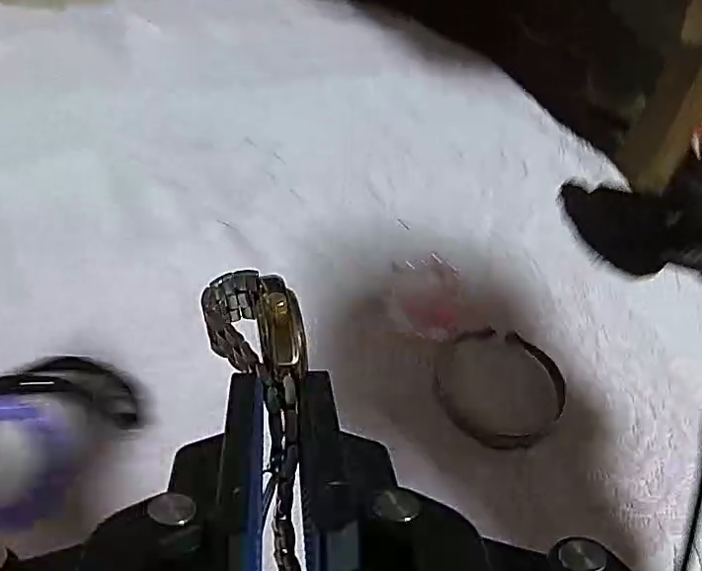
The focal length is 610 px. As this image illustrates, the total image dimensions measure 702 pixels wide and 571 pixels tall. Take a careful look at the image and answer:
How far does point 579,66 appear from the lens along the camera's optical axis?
0.701 metres

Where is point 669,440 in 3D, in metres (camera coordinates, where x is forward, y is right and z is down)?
(0.269, 0.162, 0.079)

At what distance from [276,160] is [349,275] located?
0.087 meters

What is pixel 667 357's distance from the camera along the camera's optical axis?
12.17 inches

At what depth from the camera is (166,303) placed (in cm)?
24.8

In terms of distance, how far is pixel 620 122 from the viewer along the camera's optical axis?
68.2 centimetres

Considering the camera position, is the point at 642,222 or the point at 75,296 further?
the point at 75,296

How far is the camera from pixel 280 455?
4.40 inches

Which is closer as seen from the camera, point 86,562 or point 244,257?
point 86,562

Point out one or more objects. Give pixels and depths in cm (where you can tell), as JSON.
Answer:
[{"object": "purple bracelet", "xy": [3, 460]}, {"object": "silver bangle", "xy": [500, 396]}, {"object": "metal wristwatch", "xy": [265, 335]}, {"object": "pink-white cloth", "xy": [72, 169], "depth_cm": 28.6}, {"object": "black hair tie", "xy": [83, 380]}]

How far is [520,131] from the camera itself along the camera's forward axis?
0.429 metres

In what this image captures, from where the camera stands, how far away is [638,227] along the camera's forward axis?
0.609 feet

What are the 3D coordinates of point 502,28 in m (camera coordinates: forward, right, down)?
(0.762, 0.216, -0.345)

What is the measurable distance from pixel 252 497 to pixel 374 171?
0.922 ft

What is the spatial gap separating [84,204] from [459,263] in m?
0.192

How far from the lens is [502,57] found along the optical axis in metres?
0.782

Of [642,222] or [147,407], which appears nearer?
[642,222]

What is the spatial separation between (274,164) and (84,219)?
0.365 ft
